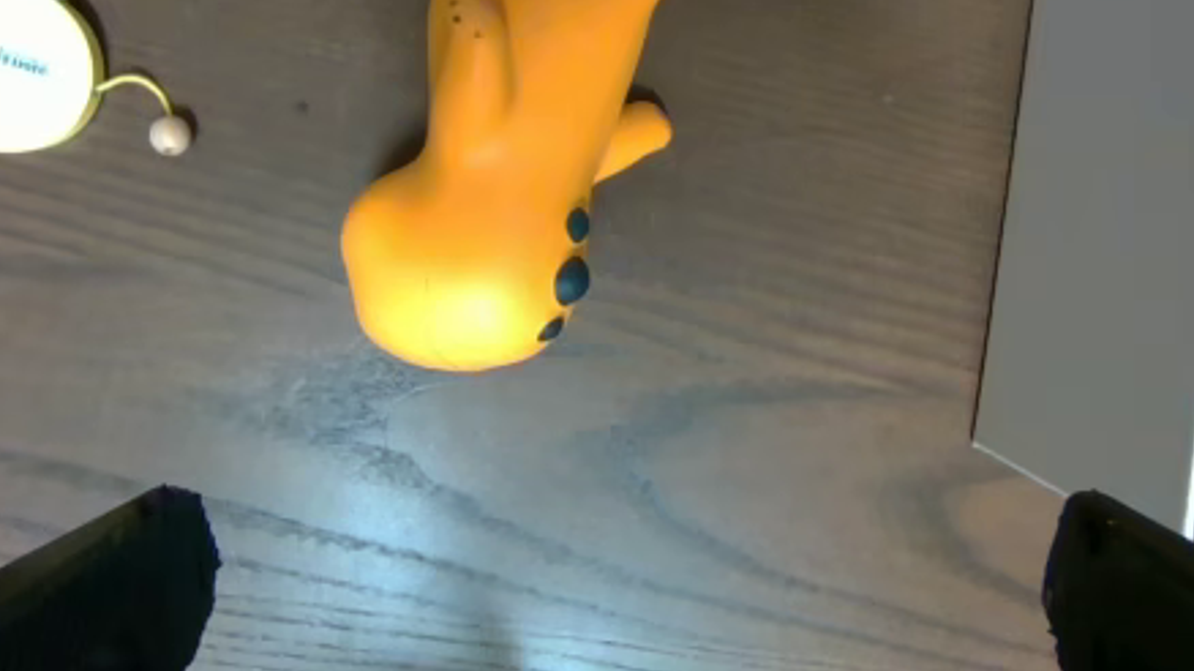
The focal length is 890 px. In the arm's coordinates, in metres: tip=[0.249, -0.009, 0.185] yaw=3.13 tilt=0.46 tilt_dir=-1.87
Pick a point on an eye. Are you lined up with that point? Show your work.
Eye: pixel (571, 276)
Where the gripper would land: (539, 342)
Error right in the image: about 0.008 m
Error up in the image: about 0.017 m
Image right, in the arm's axes = (cos(yaw), sin(yaw)) = (cos(3.13), sin(3.13)) = (-1.000, 0.012)
Image up, in the arm's axes = (-sin(yaw), cos(yaw)) = (-0.012, -1.000)
Move = error right * image right + error up * image up = 0.008 * (-1.000, 0.012) + 0.017 * (-0.012, -1.000) = (-0.008, -0.017) m
Target = tip + move = (0.249, -0.009) + (-0.008, -0.017) = (0.241, -0.026) m
Distance to move = sqrt((-0.008)^2 + (-0.017)^2) = 0.019 m
Lined up (within 0.02 m)? 0.019 < 0.02, so yes
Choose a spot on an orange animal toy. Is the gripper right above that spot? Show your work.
Orange animal toy: pixel (467, 225)
Where the gripper would land: (539, 342)
Error right in the image: about -0.019 m
Error up in the image: about 0.031 m
Image right, in the arm's axes = (cos(yaw), sin(yaw)) = (cos(3.13), sin(3.13)) = (-1.000, 0.012)
Image up, in the arm's axes = (-sin(yaw), cos(yaw)) = (-0.012, -1.000)
Move = error right * image right + error up * image up = -0.019 * (-1.000, 0.012) + 0.031 * (-0.012, -1.000) = (0.019, -0.031) m
Target = tip + move = (0.249, -0.009) + (0.019, -0.031) = (0.268, -0.040) m
Distance to move = sqrt(0.019^2 + (-0.031)^2) = 0.036 m
Lined up (within 0.02 m)? 0.036 >= 0.02, so no
